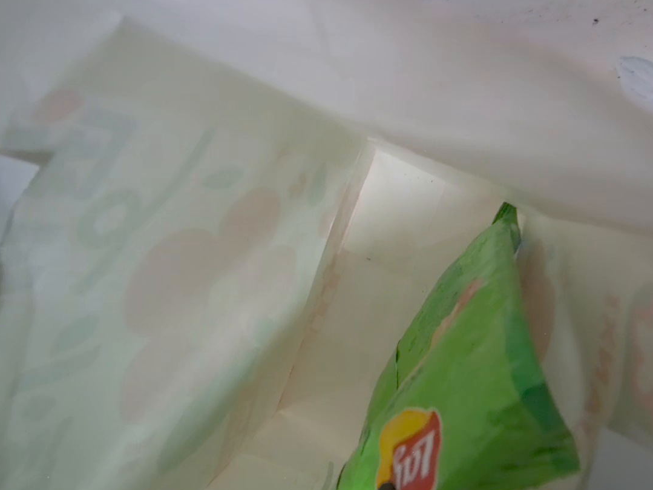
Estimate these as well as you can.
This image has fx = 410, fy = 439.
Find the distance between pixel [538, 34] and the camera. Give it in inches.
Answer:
12.7 inches.
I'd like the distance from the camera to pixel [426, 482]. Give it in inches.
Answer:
3.0 inches.
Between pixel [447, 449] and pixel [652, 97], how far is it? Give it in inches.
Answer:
13.2 inches.
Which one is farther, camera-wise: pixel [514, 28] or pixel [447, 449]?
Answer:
Pixel [514, 28].
